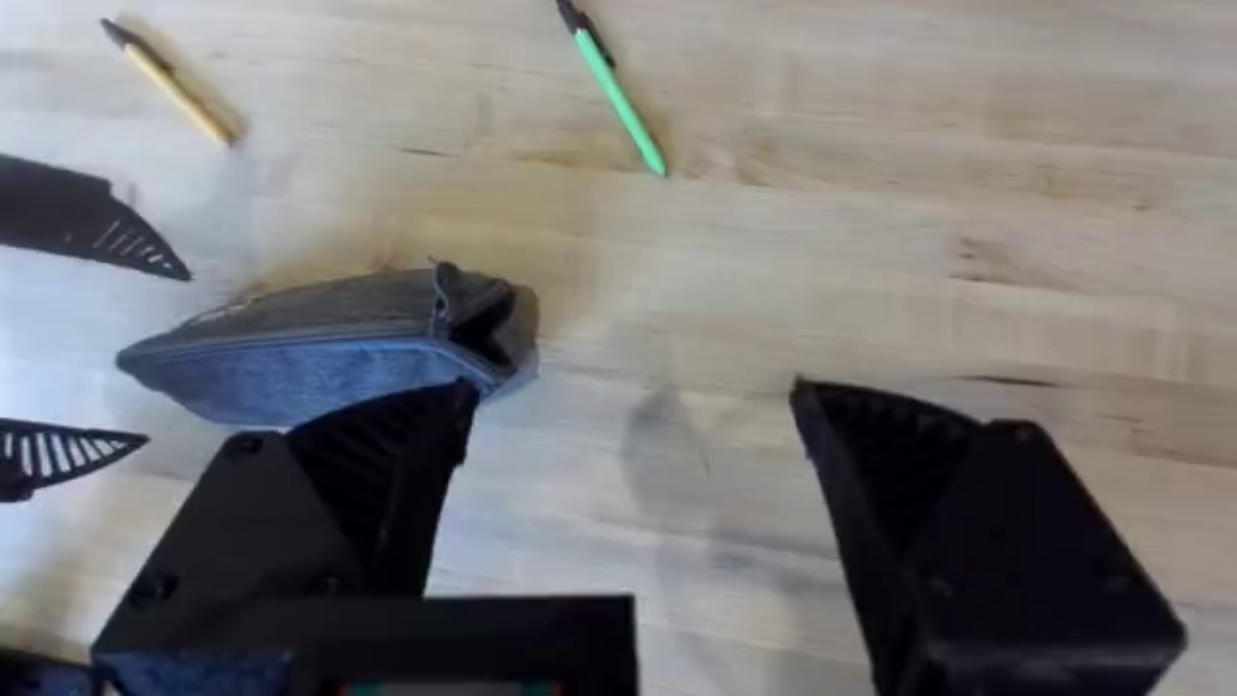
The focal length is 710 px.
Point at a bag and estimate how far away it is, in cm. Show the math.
Position in the image: (312, 348)
Endpoints: (137, 380), (505, 322)
Span in the image = √((505 − 137)² + (380 − 322)²) = 373 px
True span ≈ 22.5 cm
Distance = focal length × true span ÷ span in the image = 710 × 22.5 ÷ 373 = 42.8 cm
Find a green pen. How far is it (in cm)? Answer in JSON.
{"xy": [590, 47], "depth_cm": 47.4}
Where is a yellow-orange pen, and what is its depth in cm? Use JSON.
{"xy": [126, 39], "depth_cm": 52.3}
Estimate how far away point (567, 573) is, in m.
0.453
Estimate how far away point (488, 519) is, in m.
0.462
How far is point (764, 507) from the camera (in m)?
0.442
